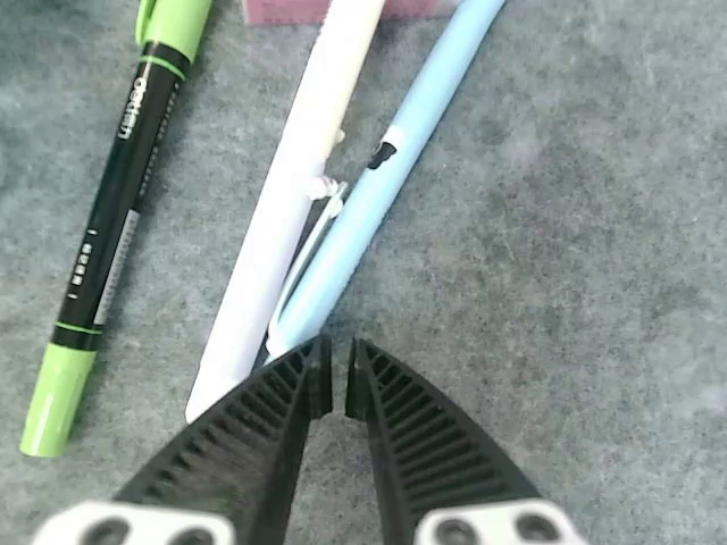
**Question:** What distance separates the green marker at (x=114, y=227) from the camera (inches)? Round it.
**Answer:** 5 in.

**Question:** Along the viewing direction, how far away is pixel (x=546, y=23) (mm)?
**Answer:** 148 mm.

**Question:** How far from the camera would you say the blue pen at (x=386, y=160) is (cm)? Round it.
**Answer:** 13 cm.

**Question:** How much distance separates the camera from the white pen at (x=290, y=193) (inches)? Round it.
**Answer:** 5 in.

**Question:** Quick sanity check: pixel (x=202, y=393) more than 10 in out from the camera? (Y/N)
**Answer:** N.

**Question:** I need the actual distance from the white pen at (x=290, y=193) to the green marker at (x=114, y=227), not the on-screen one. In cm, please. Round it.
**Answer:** 4 cm.

